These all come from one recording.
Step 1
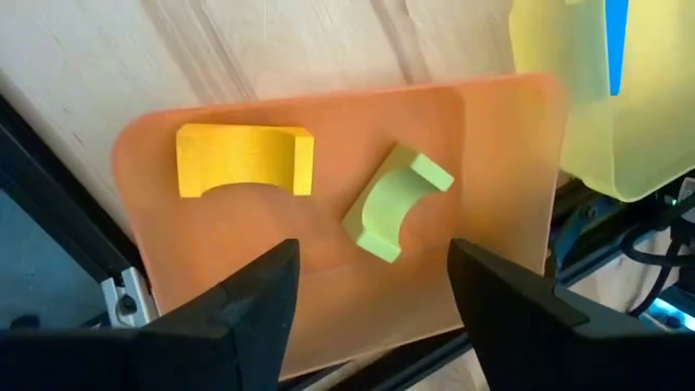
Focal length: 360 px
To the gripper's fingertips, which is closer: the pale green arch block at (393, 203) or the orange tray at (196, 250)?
the pale green arch block
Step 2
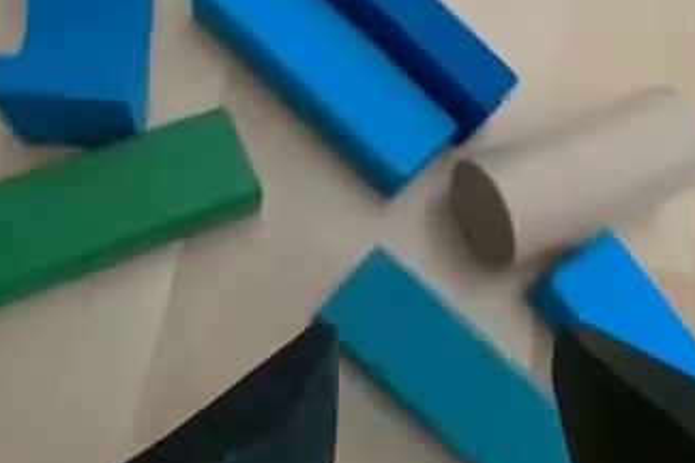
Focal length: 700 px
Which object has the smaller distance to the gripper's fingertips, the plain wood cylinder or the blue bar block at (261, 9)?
the plain wood cylinder
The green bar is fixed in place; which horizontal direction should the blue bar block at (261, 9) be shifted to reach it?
left
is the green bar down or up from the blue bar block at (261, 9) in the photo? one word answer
down
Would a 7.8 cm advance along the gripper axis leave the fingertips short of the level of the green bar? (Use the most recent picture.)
no
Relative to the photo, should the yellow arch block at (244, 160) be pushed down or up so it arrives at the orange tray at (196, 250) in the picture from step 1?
down
